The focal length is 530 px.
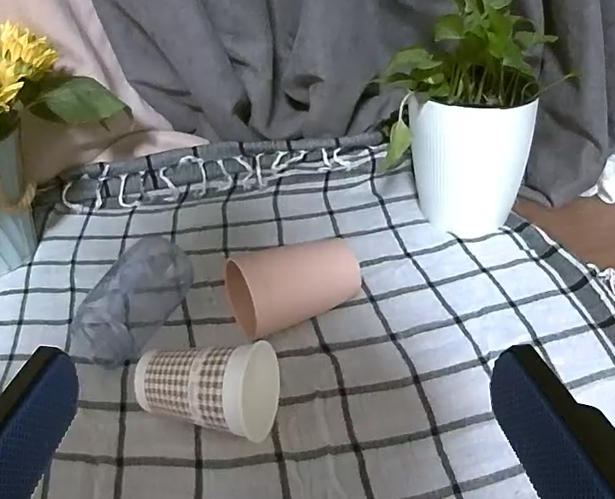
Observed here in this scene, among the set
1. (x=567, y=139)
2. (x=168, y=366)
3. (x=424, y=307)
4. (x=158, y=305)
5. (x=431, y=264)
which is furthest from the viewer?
(x=567, y=139)

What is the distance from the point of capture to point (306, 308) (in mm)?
458

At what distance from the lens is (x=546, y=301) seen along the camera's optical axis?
47.5 centimetres

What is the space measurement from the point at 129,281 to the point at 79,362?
0.312 feet

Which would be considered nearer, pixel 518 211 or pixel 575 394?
pixel 575 394

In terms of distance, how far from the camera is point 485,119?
1.569 ft

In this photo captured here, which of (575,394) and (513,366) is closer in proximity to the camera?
(513,366)

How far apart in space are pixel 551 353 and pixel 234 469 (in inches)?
11.07

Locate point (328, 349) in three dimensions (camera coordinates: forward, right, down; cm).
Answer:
(45.5, 1.9, 8.7)

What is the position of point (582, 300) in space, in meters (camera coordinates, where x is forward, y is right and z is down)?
(0.468, 0.271, 0.054)

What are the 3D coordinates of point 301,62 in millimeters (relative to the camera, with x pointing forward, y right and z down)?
(596, -6, -220)

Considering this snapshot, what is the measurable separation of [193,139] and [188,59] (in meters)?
0.139

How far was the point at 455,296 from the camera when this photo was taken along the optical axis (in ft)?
1.624

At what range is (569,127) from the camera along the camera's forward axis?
57.4cm

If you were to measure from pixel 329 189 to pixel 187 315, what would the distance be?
0.882 ft

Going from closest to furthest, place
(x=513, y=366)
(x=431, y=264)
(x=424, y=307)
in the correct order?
(x=513, y=366)
(x=424, y=307)
(x=431, y=264)

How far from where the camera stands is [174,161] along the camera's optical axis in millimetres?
676

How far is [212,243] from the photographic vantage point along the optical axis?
59.7 cm

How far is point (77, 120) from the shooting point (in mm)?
540

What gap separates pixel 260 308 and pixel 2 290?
0.334 m

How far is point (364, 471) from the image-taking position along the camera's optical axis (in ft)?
1.161

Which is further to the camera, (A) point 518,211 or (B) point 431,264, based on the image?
(A) point 518,211

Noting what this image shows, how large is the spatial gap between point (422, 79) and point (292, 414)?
32.8cm
